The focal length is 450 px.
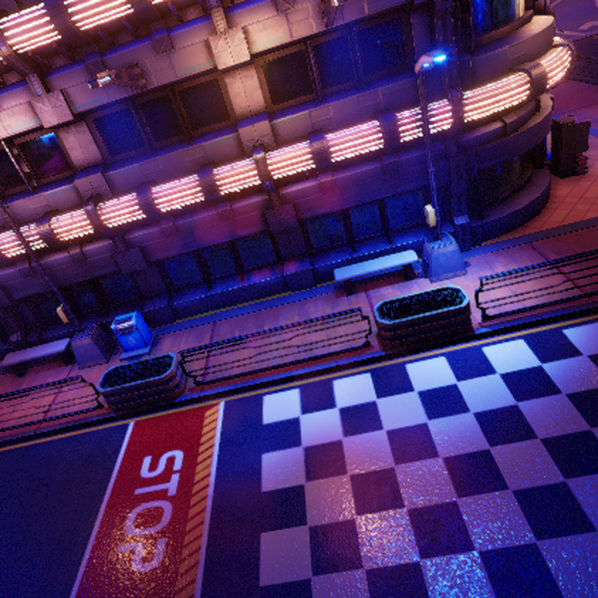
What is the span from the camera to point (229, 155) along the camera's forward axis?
1279 centimetres

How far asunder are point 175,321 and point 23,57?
858 cm

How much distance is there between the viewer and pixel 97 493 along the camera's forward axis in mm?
10356

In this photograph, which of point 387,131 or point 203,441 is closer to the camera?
point 203,441

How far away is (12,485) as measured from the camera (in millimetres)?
11275

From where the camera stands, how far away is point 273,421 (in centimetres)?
1087

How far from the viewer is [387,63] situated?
12.5 m

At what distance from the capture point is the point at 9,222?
1234 cm

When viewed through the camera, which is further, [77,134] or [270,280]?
[270,280]

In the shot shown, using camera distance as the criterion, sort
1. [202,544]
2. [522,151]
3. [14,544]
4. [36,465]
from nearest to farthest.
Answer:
[202,544]
[14,544]
[36,465]
[522,151]

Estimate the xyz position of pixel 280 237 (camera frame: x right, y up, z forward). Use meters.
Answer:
(-0.64, 1.97, 14.67)

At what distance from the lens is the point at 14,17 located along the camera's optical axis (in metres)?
10.1

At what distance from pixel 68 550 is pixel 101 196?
912 cm

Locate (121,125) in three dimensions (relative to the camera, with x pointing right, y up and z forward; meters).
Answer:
(-5.16, 5.00, 12.85)

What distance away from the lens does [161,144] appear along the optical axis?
13018 mm

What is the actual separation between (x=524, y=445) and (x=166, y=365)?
857 centimetres

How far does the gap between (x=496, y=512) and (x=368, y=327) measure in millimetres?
5674

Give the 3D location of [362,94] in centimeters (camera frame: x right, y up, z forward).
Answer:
(165, 543, 1216)

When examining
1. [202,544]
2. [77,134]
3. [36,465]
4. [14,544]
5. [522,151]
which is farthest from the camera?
[522,151]

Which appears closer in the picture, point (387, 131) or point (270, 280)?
point (387, 131)

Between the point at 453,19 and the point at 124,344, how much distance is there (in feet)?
43.0

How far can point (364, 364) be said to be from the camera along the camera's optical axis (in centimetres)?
1168

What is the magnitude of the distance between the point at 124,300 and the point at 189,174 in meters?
5.67
